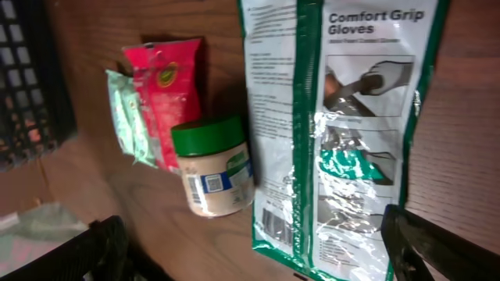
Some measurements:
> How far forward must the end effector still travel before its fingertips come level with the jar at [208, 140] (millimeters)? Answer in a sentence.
Ignoring sideways offset, the jar at [208, 140] is ahead of the fingertips along the approach axis by 120 mm.
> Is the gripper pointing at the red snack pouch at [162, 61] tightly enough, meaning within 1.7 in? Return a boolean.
false
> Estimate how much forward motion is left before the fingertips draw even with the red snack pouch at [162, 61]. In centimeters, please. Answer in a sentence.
To be level with the red snack pouch at [162, 61], the gripper must still advance 20.9 cm.
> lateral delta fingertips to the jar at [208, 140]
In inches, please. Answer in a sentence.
Taken left-right from the claw, the jar at [208, 140] is located 1.3 in left.
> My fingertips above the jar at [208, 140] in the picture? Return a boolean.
False.
